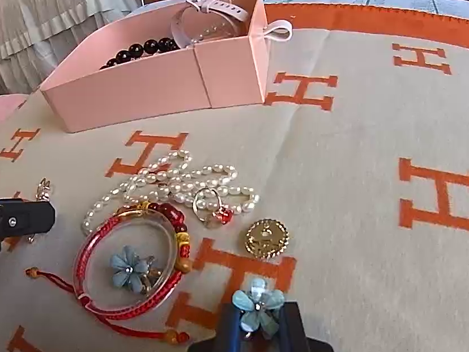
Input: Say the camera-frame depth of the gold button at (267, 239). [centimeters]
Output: 15.0 centimeters
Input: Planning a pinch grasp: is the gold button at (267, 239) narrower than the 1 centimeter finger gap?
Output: no
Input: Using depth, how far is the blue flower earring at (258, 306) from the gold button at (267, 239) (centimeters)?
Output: 3.5 centimeters
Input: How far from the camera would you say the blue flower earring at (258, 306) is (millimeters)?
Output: 124 millimeters
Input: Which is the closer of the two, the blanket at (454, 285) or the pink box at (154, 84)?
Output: the blanket
